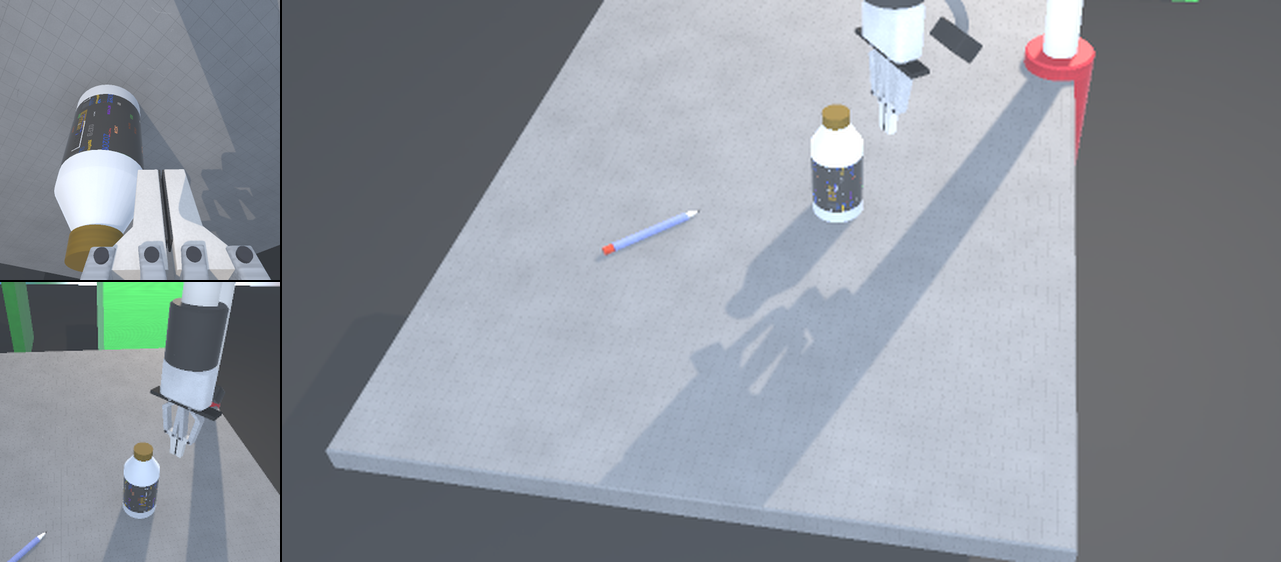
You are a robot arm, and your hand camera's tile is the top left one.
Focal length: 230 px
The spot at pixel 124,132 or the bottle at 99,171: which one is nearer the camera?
bottle at 99,171
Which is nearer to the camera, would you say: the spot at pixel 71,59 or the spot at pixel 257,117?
spot at pixel 71,59
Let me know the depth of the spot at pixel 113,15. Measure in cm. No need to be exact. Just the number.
16
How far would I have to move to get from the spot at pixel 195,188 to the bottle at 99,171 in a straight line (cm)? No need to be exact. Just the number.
20
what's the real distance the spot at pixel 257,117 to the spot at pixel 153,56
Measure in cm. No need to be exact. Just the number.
12
